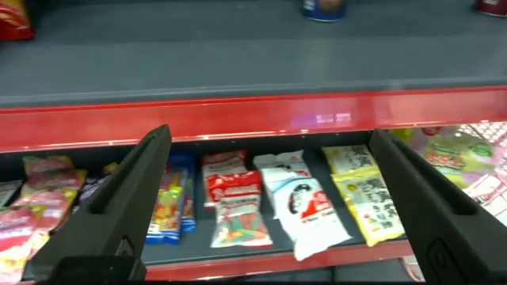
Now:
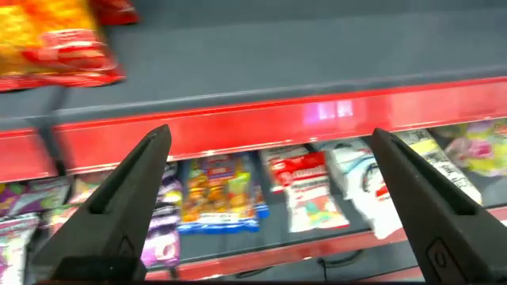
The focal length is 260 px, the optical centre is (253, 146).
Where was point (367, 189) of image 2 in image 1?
[294, 210]
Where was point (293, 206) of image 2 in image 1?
[219, 222]
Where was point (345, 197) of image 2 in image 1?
[274, 216]
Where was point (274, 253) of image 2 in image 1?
[191, 267]
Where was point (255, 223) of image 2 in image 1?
[176, 236]
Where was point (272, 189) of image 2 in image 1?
[203, 204]
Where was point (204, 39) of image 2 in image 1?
[77, 54]
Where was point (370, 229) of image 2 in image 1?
[291, 250]
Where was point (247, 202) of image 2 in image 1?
[173, 214]
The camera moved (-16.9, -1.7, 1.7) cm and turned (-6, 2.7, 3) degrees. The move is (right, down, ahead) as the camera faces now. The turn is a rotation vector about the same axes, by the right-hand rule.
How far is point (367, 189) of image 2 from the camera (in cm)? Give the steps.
In image 1: (294, 210)
Lens distortion: small
Corrected for the turn = (294, 210) rotated by (6, -2.7, -3) degrees = (283, 180)
Shift in x = 283 − 367 = -84 px
Pixels from centre = 283 − 253 = 30 px
Depth = (focal length × move right − pixels from centre × move ahead) ÷ shift = (260 × (-16.9) − 30 × 1.7) ÷ (-84) = (-4394 − 51) ÷ (-84) = -4445 ÷ (-84) = 52.9 cm
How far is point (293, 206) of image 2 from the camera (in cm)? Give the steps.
In image 1: (219, 222)
Lens distortion: small
Corrected for the turn = (219, 222) rotated by (6, -2.7, -3) degrees = (211, 196)
Shift in x = 211 − 293 = -82 px
Pixels from centre = 211 − 253 = -42 px
Depth = (focal length × move right − pixels from centre × move ahead) ÷ shift = (260 × (-16.9) − (-42) × 1.7) ÷ (-82) = (-4394 − (-71.4)) ÷ (-82) = -4322.6 ÷ (-82) = 52.7 cm
